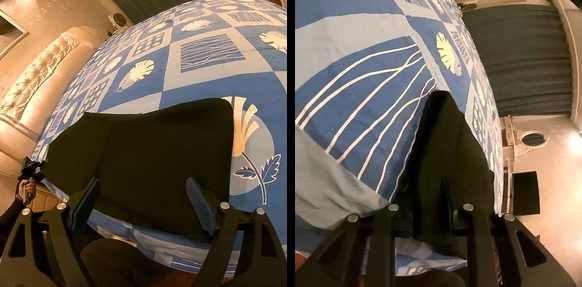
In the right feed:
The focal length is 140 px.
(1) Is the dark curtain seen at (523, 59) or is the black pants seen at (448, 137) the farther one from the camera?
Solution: Probably the dark curtain.
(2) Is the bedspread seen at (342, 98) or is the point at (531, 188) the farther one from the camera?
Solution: Probably the point at (531, 188).
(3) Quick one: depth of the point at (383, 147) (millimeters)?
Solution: Roughly 88 millimeters.
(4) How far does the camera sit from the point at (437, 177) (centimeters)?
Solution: Roughly 11 centimeters.
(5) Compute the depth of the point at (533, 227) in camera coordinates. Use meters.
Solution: It's 1.49 meters away.
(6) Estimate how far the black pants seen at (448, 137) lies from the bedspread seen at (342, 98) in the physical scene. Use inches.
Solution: 4 inches
